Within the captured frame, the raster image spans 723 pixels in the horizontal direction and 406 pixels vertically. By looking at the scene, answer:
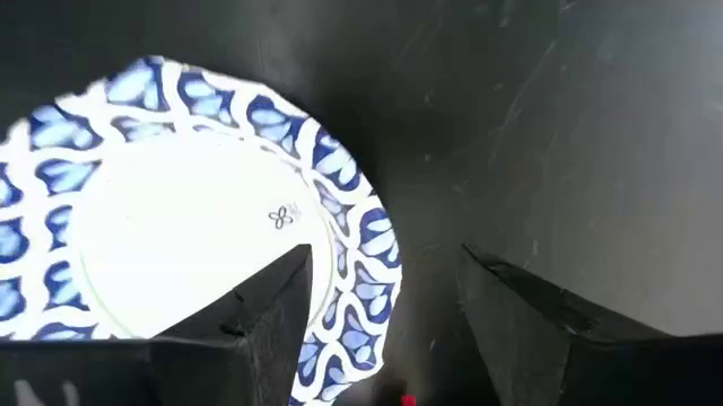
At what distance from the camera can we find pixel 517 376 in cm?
7.5

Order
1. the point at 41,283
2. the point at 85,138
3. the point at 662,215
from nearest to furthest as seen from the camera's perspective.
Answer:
1. the point at 85,138
2. the point at 41,283
3. the point at 662,215

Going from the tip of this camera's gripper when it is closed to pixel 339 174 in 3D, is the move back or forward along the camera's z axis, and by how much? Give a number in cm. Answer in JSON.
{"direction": "forward", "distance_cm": 3.6}

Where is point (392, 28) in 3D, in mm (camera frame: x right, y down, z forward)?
(14, -81, 170)

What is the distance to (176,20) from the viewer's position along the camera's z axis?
0.546 ft

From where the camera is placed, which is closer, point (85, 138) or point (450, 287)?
point (85, 138)

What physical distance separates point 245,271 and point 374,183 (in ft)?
0.28

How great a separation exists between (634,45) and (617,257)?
11.2cm

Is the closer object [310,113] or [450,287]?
[310,113]

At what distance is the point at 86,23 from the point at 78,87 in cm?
3.0

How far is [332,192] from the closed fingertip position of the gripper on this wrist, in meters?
0.05

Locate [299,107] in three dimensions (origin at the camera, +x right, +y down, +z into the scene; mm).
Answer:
(-31, -47, 179)

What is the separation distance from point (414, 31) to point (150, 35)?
0.399ft

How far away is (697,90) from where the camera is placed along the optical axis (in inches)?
7.11

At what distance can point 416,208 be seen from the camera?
0.20 meters

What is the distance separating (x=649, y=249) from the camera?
20.5cm

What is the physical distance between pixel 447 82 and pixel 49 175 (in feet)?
0.59

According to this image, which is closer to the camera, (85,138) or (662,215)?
(85,138)

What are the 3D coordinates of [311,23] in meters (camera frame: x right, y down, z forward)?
(-0.024, -0.083, 0.168)

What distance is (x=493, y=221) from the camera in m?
0.20

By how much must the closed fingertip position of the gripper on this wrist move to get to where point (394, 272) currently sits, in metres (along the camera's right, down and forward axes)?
(0.003, 0.011, 0.048)

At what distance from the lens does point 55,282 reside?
0.586 ft

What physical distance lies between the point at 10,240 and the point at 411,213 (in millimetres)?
183

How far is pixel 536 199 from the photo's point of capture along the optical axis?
0.639 feet

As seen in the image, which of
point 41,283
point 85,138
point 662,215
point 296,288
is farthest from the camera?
point 662,215

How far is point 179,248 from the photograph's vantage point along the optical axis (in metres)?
0.19

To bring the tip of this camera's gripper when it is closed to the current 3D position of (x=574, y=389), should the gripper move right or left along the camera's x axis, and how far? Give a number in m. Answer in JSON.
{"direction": "right", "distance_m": 0.024}
